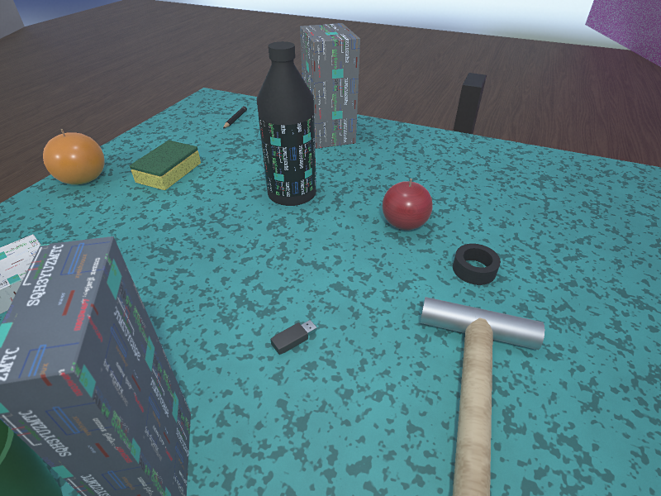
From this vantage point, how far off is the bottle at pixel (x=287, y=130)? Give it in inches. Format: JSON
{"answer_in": 20.0}

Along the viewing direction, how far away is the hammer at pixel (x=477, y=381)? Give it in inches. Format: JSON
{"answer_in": 13.7}

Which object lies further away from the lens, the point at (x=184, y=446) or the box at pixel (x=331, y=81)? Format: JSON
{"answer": "box at pixel (x=331, y=81)"}

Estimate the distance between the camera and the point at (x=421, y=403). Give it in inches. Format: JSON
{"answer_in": 14.2}

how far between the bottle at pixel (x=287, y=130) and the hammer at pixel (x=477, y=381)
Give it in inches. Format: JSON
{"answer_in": 13.6}

